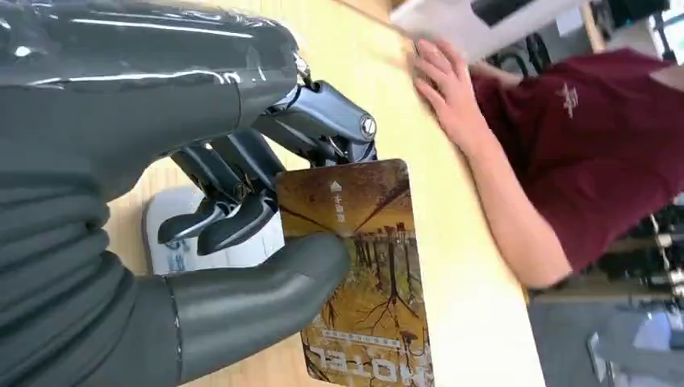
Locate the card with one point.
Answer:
[363, 267]

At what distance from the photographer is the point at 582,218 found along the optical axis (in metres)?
0.51

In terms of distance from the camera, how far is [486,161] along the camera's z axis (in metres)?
0.51

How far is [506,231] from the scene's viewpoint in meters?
0.52

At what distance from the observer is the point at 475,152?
509 millimetres

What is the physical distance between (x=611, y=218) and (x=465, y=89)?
0.961 feet

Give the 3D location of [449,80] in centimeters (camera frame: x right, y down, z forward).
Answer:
(14.5, -16.4, 49.0)

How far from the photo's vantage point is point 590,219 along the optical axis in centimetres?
51.2

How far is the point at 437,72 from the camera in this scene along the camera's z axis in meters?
0.49

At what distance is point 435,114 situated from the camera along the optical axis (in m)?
0.52

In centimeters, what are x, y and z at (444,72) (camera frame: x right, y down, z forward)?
(13.8, -17.6, 49.1)

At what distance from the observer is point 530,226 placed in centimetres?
50.5
